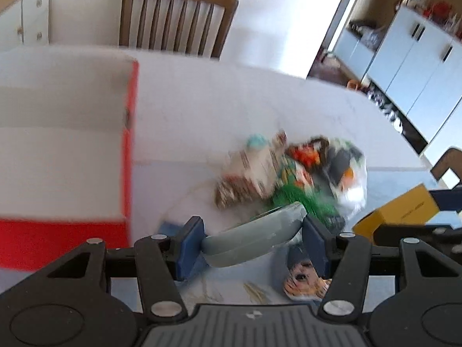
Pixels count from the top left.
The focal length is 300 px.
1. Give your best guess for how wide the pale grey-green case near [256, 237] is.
It's about 1.6 centimetres across.
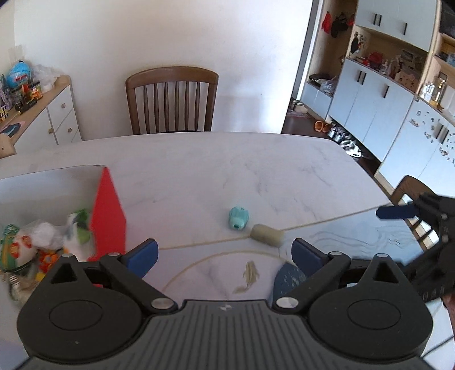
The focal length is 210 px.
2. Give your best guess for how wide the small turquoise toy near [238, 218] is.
It's about 3.0 centimetres across.
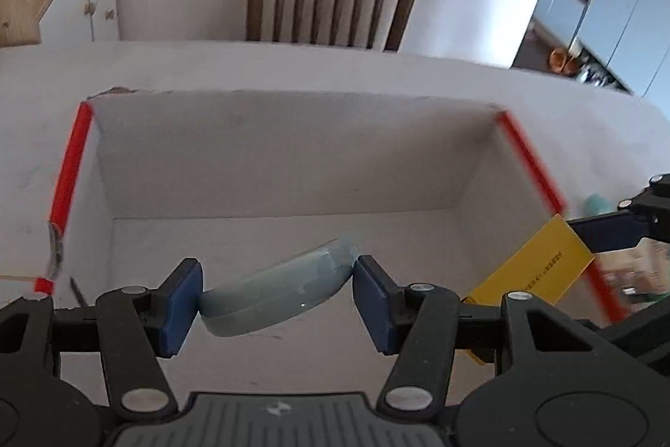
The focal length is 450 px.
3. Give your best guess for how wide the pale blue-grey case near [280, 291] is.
It's about 1.6 centimetres across.
